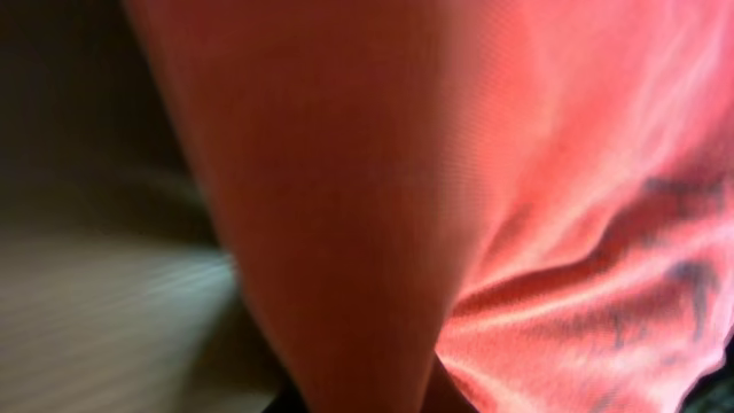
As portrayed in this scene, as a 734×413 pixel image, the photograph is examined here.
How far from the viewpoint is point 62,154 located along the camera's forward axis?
0.077 m

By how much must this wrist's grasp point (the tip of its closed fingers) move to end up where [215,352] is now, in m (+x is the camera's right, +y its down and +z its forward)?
(-0.047, 0.012, 0.021)

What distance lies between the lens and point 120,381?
10.8 cm

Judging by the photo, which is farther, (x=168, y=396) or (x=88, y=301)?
(x=168, y=396)

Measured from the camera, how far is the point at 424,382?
0.062 meters

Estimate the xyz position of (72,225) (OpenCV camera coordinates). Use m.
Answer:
(-0.068, 0.004, 0.084)

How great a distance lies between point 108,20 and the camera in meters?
0.071

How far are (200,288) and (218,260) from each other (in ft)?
0.037

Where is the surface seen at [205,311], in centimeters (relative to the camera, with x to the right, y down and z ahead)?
(-4.8, 3.0, 10.8)

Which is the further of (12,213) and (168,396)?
(168,396)

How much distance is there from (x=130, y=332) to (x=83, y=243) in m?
0.030

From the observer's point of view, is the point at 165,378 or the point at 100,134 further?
the point at 165,378

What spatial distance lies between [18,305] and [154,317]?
0.029 metres

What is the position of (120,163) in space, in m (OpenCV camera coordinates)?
(-0.055, -0.010, 0.082)

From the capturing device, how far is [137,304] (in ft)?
0.326

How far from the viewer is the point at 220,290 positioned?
10.6 cm

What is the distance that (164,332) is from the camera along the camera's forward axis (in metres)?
0.106

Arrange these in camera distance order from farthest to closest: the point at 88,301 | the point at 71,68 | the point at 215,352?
the point at 215,352, the point at 88,301, the point at 71,68

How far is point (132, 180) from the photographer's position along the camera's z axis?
0.084 m

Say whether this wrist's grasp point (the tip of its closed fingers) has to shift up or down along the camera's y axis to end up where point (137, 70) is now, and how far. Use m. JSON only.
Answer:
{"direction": "up", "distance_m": 0.062}

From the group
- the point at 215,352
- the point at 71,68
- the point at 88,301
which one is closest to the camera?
the point at 71,68

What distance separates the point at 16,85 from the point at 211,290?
0.205ft

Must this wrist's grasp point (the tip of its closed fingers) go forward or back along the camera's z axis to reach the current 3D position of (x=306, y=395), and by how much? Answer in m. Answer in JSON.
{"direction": "back", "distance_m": 0.037}

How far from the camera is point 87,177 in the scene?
0.081m

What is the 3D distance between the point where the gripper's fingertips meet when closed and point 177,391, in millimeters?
69
